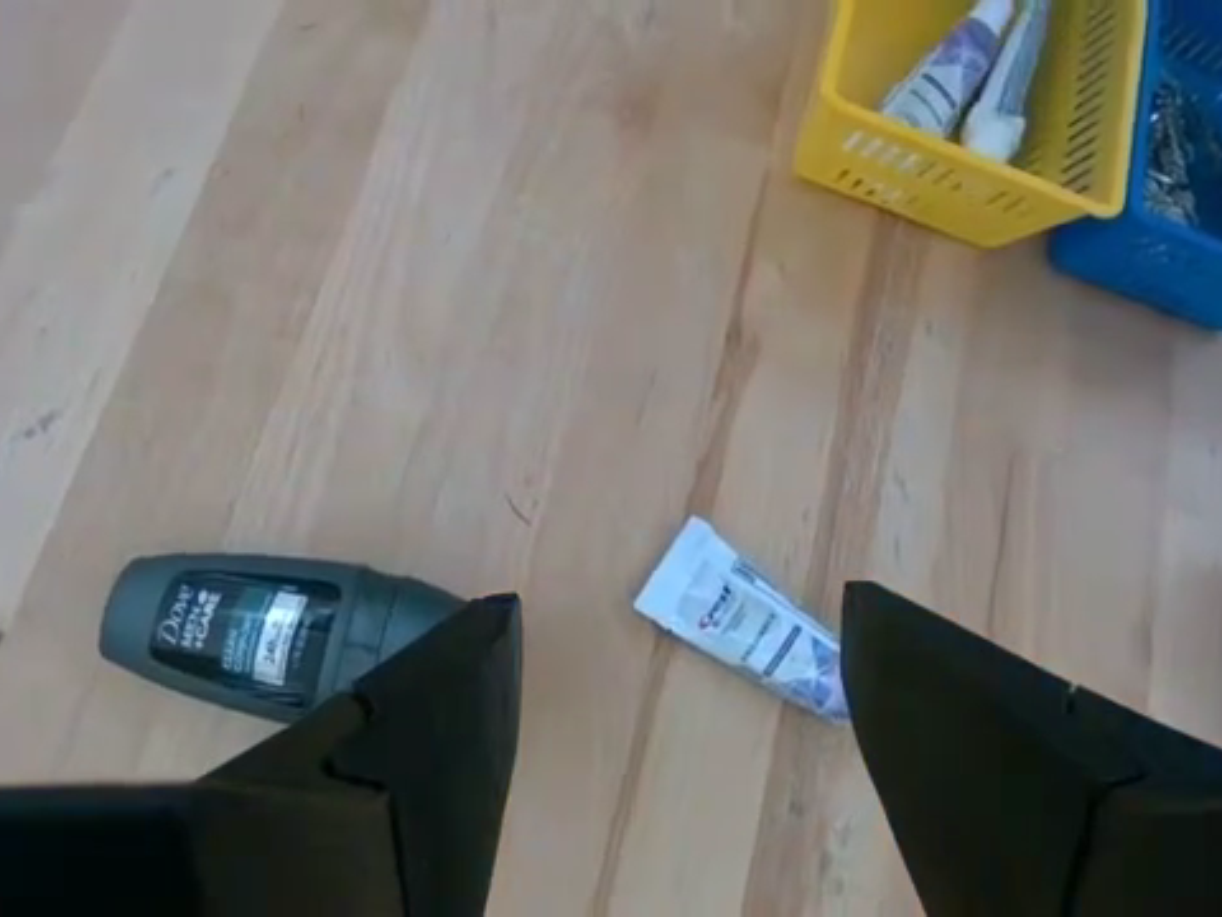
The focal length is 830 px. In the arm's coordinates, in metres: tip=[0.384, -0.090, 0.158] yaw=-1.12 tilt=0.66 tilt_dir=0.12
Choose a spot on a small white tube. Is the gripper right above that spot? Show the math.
Small white tube: pixel (991, 131)
Spot straight below the gripper: (509, 659)
Offset right in the picture ≈ 0.177 m
Offset up in the picture ≈ 0.201 m
Picture right, in the arm's axes = (cos(yaw), sin(yaw)) = (cos(-1.12), sin(-1.12)) = (0.436, -0.900)
Picture up, in the arm's axes = (-sin(yaw), cos(yaw)) = (0.900, 0.436)
Move = offset right × picture right + offset up × picture up = 0.177 × (0.436, -0.900) + 0.201 × (0.900, 0.436) = (0.258, -0.072) m
Goal = tip + move = (0.384, -0.090) + (0.258, -0.072) = (0.642, -0.162) m
Distance to move = √(0.258² + (-0.072)²) = 0.268 m
Lined up (within 0.02 m)? 0.268 ≥ 0.02, so no
